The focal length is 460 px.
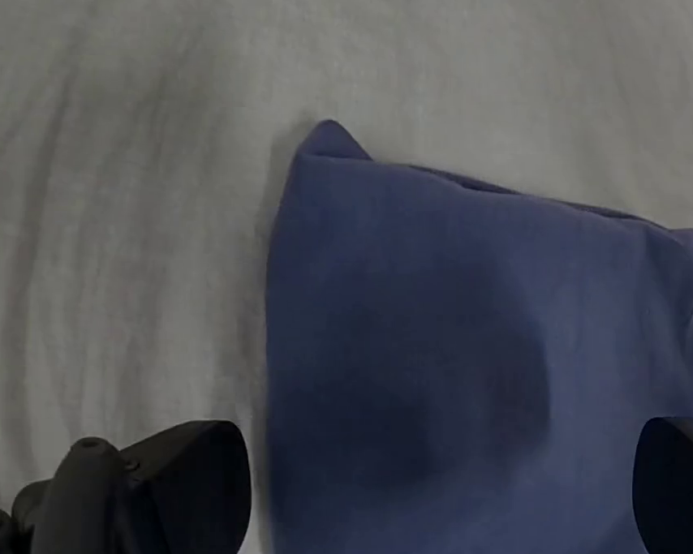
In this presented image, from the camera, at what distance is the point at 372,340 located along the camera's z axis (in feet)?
0.417

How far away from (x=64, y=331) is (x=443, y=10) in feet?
0.604

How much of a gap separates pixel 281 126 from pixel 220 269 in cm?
4.7

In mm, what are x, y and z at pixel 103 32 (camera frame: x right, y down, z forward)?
(-78, -69, 116)

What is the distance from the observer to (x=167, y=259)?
11.6 centimetres

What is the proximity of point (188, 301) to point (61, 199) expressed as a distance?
0.043m

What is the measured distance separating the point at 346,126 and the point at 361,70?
2.4 centimetres

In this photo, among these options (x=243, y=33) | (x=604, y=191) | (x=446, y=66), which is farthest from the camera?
(x=604, y=191)

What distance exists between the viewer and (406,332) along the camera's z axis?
0.129 metres

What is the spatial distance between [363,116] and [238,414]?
0.100m

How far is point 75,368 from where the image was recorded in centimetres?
10.2

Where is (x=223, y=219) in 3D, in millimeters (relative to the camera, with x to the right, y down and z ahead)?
(-34, -15, 124)

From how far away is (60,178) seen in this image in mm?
107

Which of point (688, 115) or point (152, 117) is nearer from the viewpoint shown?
point (152, 117)

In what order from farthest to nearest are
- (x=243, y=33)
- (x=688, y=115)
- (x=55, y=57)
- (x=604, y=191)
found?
(x=688, y=115)
(x=604, y=191)
(x=243, y=33)
(x=55, y=57)

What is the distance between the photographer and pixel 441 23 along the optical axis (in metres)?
0.171

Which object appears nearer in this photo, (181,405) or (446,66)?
(181,405)

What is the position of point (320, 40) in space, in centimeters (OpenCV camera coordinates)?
(-1.2, -8.1, 14.6)

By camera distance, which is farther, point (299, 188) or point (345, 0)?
point (345, 0)

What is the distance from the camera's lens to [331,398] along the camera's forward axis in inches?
4.84

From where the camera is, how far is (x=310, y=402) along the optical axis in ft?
0.401

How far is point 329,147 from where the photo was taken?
135 millimetres
